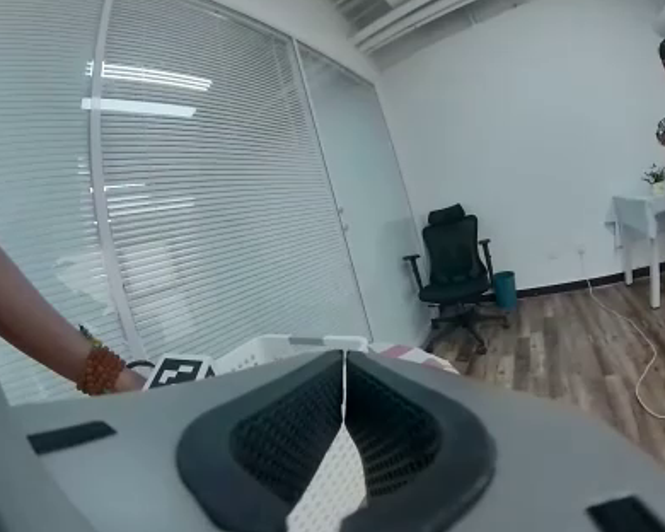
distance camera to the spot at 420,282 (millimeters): 2015
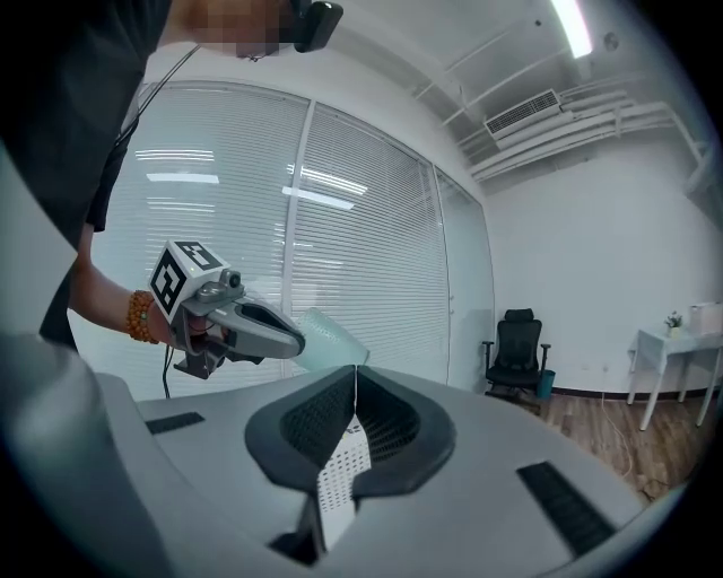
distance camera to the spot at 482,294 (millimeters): 1535
